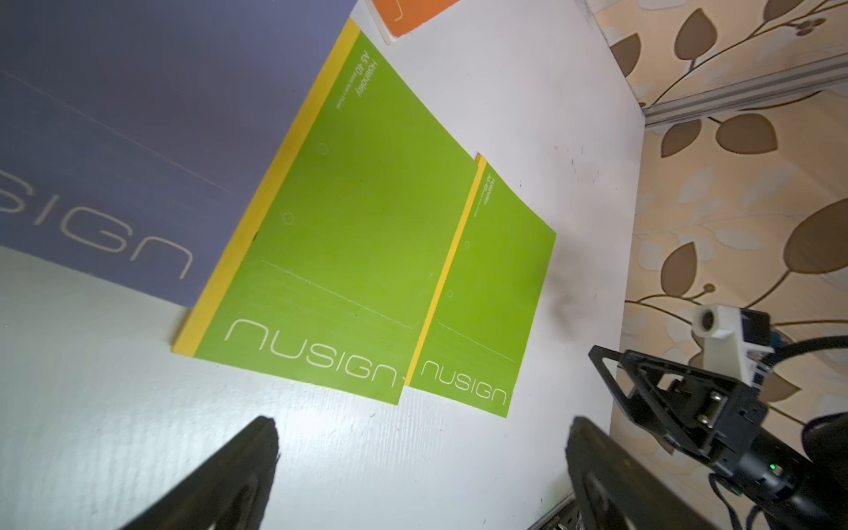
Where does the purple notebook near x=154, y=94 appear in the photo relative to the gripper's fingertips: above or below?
above
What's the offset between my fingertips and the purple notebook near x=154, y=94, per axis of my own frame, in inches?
left 4.9 inches, up 3.6 inches, forward 3.7 inches
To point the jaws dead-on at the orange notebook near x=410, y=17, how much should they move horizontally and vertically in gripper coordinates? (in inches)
left 0.4 inches, up 5.6 inches
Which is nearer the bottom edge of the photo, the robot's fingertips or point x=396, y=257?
the robot's fingertips
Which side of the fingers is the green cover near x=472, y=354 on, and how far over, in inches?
right 2.0 inches
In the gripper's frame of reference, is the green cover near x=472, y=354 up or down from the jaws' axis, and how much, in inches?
down 4.9 inches
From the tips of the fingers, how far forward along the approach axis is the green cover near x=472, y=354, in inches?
6.6 inches
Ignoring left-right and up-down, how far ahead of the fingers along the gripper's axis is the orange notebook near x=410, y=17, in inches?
8.6 inches
